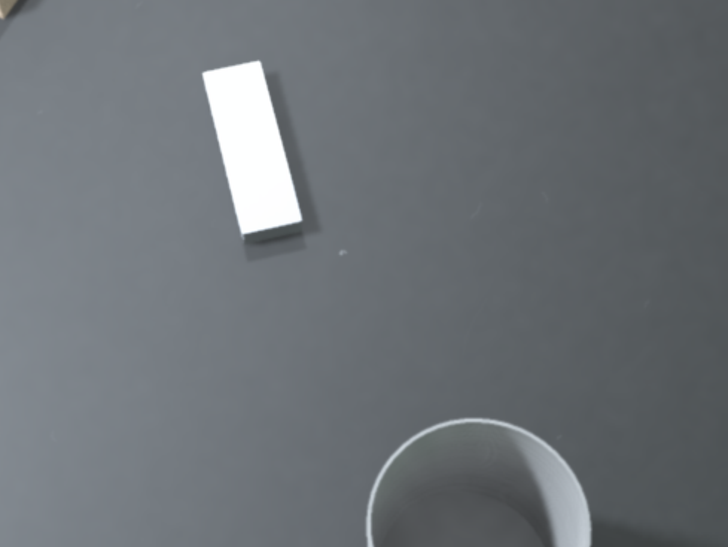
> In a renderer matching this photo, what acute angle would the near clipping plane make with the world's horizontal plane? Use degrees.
26
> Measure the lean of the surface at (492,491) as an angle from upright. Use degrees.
4
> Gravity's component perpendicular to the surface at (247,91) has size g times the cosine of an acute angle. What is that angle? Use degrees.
0
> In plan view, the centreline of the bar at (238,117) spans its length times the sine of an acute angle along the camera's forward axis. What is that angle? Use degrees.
76
